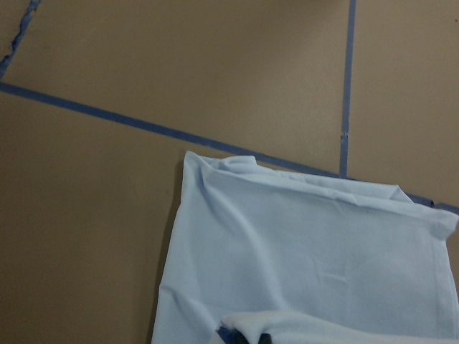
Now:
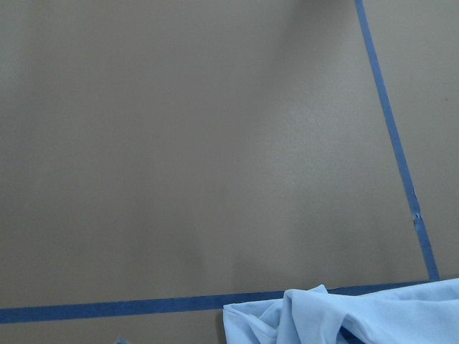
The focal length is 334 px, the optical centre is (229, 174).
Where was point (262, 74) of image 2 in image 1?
[276, 46]
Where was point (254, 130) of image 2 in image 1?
[258, 84]
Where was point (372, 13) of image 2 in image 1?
[378, 26]
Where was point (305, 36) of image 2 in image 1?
[319, 27]
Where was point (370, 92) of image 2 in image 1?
[358, 82]
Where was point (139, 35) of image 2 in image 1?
out of view
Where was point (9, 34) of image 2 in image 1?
out of view
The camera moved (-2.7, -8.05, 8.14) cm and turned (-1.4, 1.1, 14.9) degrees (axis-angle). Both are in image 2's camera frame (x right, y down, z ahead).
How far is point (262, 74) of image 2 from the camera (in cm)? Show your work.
Same point in image 1: (276, 46)
Lens distortion: small
Without the rotation = (276, 46) rotated by (1.4, -1.1, -14.9) degrees = (234, 30)
Parallax in y = 30 - 74 = -44 px
Pixels from centre = 30 - 174 = -144 px
Depth = (focal length * move down - pixels from centre * move ahead) / parallax = (334 * (-8.05) - (-144) * 8.14) / (-44) = (-2688.7 - (-1172.16)) / (-44) = -1516.54 / (-44) = 34.5 cm
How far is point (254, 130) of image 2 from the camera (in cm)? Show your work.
Same point in image 1: (258, 84)
Lens distortion: small
Without the rotation = (258, 84) rotated by (1.4, -1.1, -14.9) degrees = (226, 72)
Parallax in y = 72 - 130 = -58 px
Pixels from centre = 72 - 174 = -102 px
Depth = (focal length * move down - pixels from centre * move ahead) / parallax = (334 * (-8.05) - (-102) * 8.14) / (-58) = (-2688.7 - (-830.28)) / (-58) = -1858.42 / (-58) = 32.0 cm
